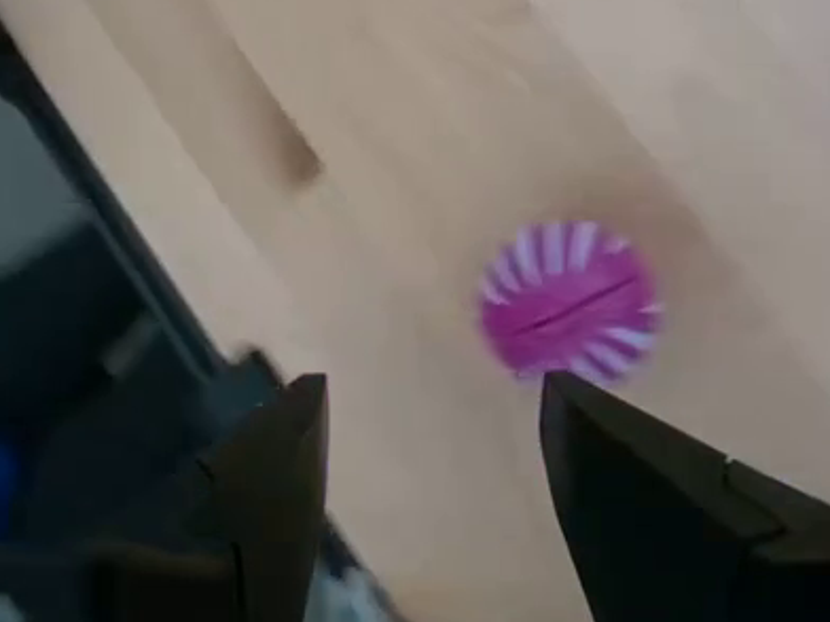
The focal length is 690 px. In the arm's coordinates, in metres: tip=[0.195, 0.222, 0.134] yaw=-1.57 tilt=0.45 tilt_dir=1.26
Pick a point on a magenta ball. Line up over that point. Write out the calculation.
Magenta ball: at (570, 305)
Going straight down, the gripper lands at: (554, 275)
Gap right in the image ≈ 0.005 m
Gap up in the image ≈ -0.008 m
Image right, in the arm's axes = (cos(yaw), sin(yaw)) = (cos(-1.57), sin(-1.57)) = (0.001, -1.000)
Image up, in the arm's axes = (-sin(yaw), cos(yaw)) = (1.000, 0.001)
Move = gap right × image right + gap up × image up = 0.005 × (0.001, -1.000) + (-0.008) × (1.000, 0.001) = (-0.008, -0.005) m
New position = tip + move = (0.195, 0.222) + (-0.008, -0.005) = (0.187, 0.217) m
Length of the move = √((-0.008)² + (-0.005)²) = 0.009 m
Lined up before the move (within 0.02 m)? 0.009 < 0.02, so yes
